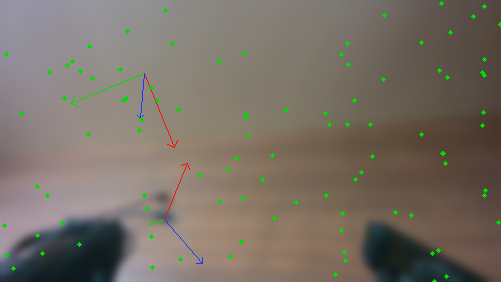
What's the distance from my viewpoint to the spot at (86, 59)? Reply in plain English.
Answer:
618 mm.
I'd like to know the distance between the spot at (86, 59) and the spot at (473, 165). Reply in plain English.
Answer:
The distance is about 822 mm.
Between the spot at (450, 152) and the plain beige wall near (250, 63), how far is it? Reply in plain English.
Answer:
roughly 417 mm
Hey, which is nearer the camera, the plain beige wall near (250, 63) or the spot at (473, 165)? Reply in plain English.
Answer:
The spot at (473, 165) is in front.
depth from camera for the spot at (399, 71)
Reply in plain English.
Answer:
Somewhere near 531 mm.
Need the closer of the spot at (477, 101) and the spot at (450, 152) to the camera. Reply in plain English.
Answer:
The closer one is the spot at (450, 152).
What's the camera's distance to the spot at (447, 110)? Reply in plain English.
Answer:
I'd estimate 553 mm.
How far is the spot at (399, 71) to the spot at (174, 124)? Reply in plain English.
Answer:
About 537 mm, straight-line.
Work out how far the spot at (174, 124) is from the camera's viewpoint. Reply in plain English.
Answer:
Looks like 666 mm.
